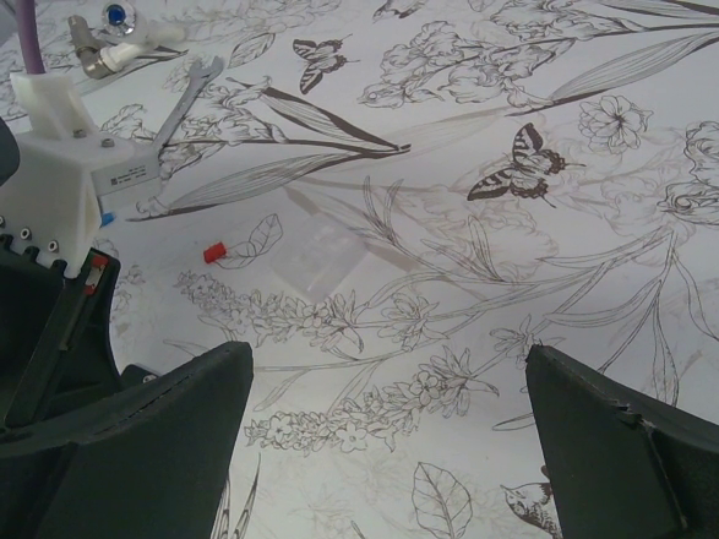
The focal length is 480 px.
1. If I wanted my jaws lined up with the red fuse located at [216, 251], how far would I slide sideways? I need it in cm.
The off-center distance of the red fuse located at [216, 251] from the gripper centerline is 14.7 centimetres to the left.
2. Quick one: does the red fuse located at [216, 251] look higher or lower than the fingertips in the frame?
The red fuse located at [216, 251] is higher in the frame.
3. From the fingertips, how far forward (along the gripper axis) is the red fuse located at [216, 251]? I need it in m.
The fingertips would draw level with the red fuse located at [216, 251] after a forward move of 0.207 metres.
